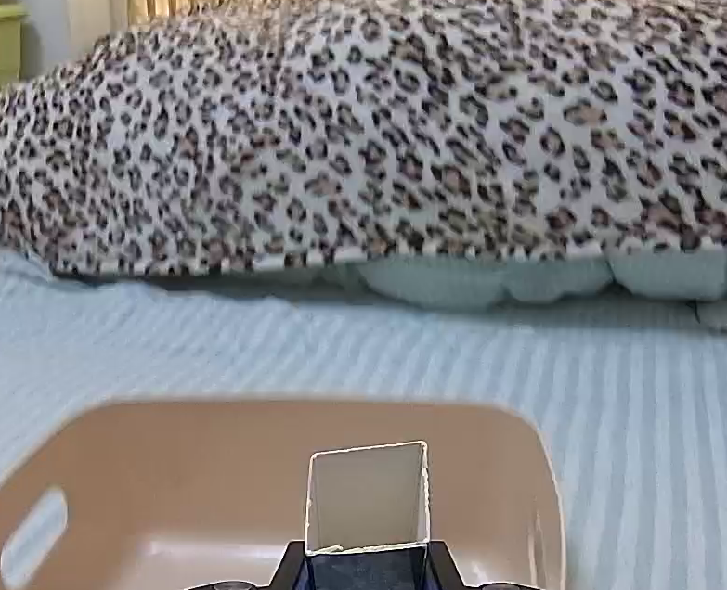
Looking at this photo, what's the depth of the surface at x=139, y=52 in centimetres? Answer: 91.0 cm
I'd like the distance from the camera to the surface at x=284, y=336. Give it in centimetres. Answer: 74.6 cm
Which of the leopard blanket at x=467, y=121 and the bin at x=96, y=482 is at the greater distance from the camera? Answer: The leopard blanket
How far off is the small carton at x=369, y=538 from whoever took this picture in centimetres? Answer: 11.3 cm
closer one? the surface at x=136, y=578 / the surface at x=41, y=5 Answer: The surface at x=136, y=578
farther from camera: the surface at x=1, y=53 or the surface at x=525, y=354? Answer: The surface at x=1, y=53
